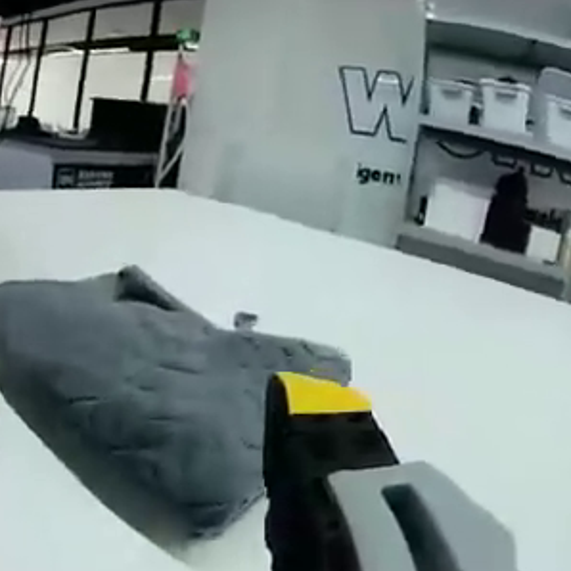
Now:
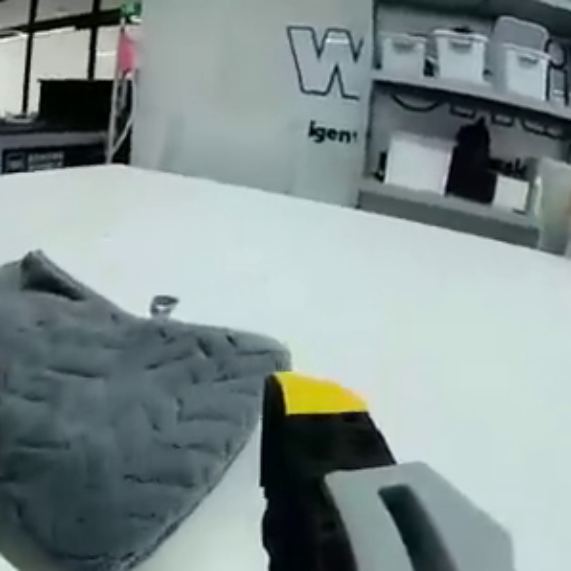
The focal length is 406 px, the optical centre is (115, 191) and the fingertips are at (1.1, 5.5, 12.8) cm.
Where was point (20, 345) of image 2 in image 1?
[128, 344]
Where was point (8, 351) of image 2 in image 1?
[118, 348]
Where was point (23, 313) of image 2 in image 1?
[127, 317]
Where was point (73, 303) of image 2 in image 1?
[168, 313]
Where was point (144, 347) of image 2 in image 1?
[234, 352]
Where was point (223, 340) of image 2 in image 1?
[301, 349]
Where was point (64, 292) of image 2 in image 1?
[158, 303]
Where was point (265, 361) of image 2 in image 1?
[335, 367]
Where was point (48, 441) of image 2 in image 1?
[170, 420]
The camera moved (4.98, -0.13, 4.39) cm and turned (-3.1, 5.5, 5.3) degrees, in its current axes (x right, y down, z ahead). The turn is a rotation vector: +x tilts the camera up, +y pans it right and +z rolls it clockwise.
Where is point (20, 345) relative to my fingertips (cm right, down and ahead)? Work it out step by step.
In image 1: (128, 344)
Lens distortion: too large to triangulate
Estimated depth: about 22.9 cm
Right of the camera: about -5.8 cm
Down from the camera: about 9.4 cm
Offset = (right, down, depth) - fingertips = (-5.8, 9.4, 22.9) - (1.1, 5.5, 12.8) = (-6.9, 3.9, 10.1) cm
Would the fingertips close on that exact spot? no
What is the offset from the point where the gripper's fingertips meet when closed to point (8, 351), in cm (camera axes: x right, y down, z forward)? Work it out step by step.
In image 1: (118, 348)
Lens distortion: too large to triangulate
Estimated depth: about 22.2 cm
Right of the camera: about -6.4 cm
Down from the camera: about 9.5 cm
Offset = (right, down, depth) - fingertips = (-6.4, 9.5, 22.2) - (1.1, 5.5, 12.8) = (-7.5, 4.0, 9.4) cm
Would the fingertips close on that exact spot? no
